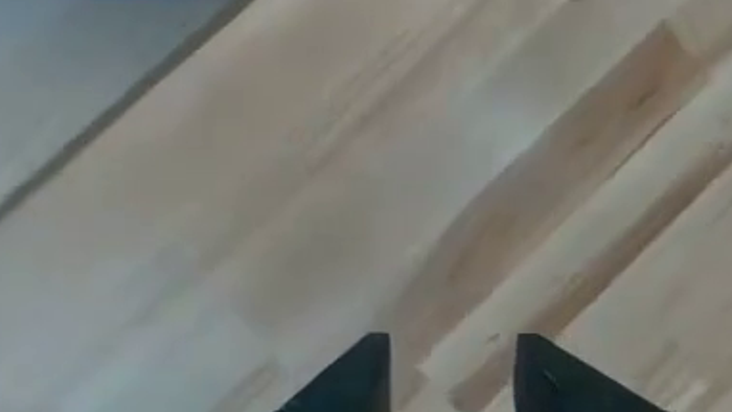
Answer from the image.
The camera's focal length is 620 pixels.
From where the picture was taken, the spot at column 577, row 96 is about 335 mm away.
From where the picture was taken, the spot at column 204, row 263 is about 310 mm away.
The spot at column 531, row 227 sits 331 mm from the camera.
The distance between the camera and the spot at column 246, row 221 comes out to 313 mm.
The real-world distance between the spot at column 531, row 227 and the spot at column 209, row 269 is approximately 169 mm.
